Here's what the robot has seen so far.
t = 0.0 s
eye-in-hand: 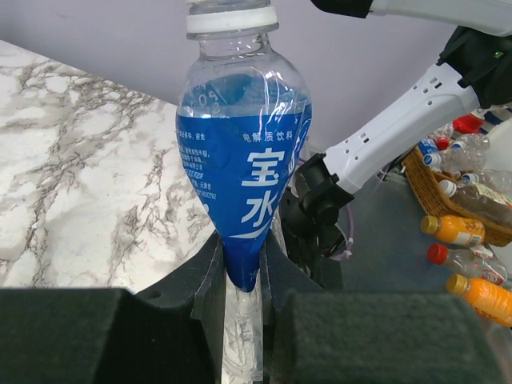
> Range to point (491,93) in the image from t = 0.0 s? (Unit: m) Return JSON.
{"value_m": 0.342}
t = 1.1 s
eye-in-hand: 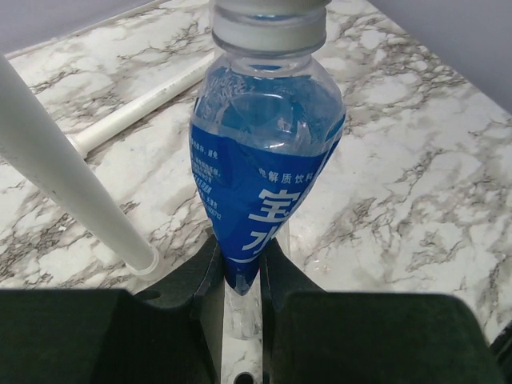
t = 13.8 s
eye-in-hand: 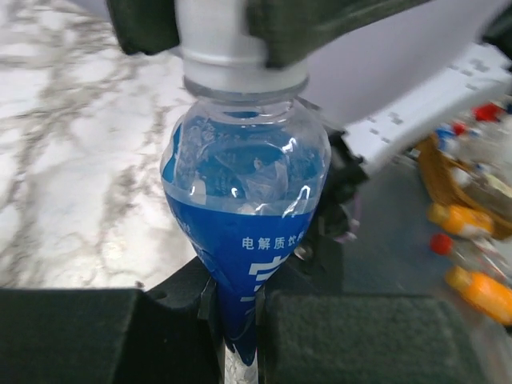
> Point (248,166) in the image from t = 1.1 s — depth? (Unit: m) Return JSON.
{"value_m": 0.096}
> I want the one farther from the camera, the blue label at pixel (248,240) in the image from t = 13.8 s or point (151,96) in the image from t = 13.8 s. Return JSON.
{"value": "point (151,96) in the image from t = 13.8 s"}
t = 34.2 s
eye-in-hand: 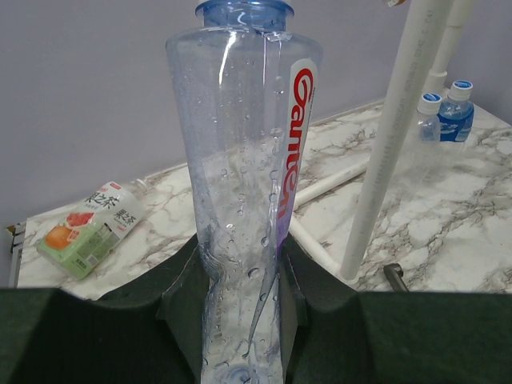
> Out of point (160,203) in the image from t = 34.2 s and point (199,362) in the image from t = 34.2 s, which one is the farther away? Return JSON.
{"value": "point (160,203) in the image from t = 34.2 s"}
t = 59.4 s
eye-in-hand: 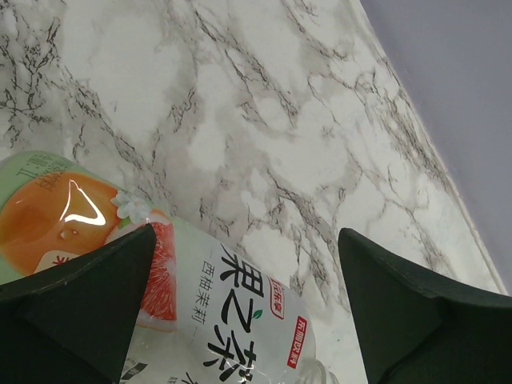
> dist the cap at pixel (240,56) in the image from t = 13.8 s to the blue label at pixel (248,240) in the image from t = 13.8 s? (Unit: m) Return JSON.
{"value_m": 0.041}
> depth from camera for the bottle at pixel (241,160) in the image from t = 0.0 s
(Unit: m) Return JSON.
{"value_m": 0.105}
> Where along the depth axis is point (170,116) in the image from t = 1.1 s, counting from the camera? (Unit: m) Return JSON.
{"value_m": 0.453}
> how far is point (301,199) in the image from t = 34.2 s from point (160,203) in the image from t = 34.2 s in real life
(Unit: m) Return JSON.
{"value_m": 0.295}
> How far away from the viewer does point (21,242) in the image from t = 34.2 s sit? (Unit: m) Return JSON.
{"value_m": 0.646}
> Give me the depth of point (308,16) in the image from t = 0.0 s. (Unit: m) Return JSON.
{"value_m": 0.588}
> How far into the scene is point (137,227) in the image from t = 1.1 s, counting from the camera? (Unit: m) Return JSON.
{"value_m": 0.380}
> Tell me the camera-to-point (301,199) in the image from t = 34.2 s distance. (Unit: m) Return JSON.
{"value_m": 0.612}
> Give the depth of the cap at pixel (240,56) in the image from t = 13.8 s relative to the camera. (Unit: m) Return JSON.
{"value_m": 0.065}
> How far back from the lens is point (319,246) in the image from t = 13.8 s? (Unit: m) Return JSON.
{"value_m": 0.503}
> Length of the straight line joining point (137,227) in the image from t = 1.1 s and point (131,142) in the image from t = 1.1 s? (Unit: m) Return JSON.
{"value_m": 0.126}
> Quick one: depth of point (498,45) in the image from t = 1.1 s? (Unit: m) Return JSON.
{"value_m": 0.505}
